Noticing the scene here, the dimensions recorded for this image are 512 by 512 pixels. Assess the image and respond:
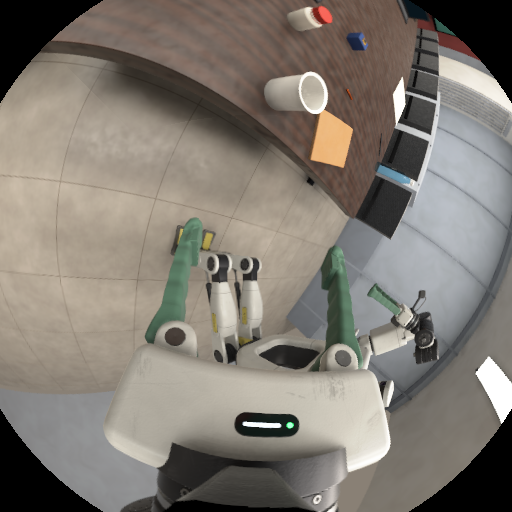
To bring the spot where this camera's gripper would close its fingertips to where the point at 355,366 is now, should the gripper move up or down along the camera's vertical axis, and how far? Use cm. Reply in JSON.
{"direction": "down", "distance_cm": 6.3}

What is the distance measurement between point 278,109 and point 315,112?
0.274ft

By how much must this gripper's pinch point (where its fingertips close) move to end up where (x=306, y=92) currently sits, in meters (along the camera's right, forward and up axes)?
(0.097, 0.078, 0.331)

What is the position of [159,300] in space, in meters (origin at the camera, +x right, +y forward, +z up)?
(-0.803, 1.316, -0.370)

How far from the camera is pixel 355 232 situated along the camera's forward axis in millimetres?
2802

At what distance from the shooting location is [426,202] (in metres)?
1.928

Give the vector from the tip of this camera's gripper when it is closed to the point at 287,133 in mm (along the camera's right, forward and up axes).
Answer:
(65, 175, 278)

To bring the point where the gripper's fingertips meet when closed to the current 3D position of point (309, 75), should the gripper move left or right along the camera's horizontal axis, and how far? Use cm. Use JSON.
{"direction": "right", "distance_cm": 8.7}

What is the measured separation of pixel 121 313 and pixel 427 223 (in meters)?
4.082

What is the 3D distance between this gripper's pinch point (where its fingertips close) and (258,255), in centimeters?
164.4

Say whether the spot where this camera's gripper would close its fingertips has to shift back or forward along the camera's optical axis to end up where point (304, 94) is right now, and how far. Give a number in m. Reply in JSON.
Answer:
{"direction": "forward", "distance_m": 0.085}

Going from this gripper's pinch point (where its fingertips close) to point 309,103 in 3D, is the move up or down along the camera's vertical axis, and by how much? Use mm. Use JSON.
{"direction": "up", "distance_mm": 303}

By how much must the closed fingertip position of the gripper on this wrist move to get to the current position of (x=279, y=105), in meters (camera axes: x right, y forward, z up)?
(0.037, 0.089, 0.286)

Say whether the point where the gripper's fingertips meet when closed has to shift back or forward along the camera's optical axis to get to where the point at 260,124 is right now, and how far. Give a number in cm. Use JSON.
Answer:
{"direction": "forward", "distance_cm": 12.8}

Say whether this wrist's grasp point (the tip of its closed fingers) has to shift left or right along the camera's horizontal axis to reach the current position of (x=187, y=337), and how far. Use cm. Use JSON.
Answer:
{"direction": "left", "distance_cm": 3.7}

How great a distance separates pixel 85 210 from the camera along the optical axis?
0.634 metres

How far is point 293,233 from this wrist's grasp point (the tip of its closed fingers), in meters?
1.887

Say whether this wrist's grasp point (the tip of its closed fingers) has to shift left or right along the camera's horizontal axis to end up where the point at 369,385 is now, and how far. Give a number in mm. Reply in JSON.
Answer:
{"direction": "right", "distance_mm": 35}

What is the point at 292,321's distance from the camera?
3517mm

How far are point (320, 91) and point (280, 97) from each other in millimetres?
86
